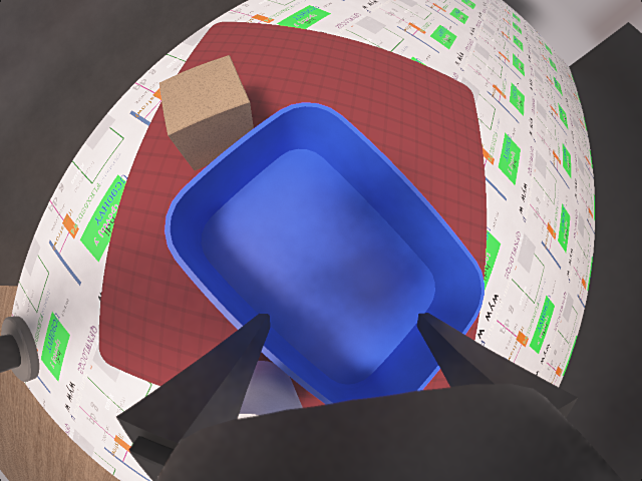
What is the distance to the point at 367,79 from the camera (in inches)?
10.08

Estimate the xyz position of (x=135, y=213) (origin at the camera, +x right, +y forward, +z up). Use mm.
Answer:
(-179, 194, 26)

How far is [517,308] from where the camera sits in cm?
25.0

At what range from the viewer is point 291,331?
0.661ft

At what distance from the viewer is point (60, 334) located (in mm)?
157

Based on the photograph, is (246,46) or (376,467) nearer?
(376,467)

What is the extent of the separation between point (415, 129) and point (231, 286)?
10.09 inches

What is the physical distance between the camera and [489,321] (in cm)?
23.9

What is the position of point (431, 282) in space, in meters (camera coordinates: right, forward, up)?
(0.110, 0.228, -0.041)

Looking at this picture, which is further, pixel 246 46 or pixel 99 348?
pixel 246 46

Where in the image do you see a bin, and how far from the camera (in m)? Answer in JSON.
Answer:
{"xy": [325, 255], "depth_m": 0.215}

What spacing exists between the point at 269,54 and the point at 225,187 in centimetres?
19.6

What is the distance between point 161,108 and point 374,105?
0.799 ft

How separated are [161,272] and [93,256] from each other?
90 millimetres

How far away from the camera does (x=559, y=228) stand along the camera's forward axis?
290 millimetres

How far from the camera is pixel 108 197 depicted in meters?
0.19

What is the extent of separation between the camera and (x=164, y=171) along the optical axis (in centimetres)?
20.4

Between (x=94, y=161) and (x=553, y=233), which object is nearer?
(x=94, y=161)

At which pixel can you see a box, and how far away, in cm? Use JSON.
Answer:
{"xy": [206, 110], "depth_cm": 14.9}
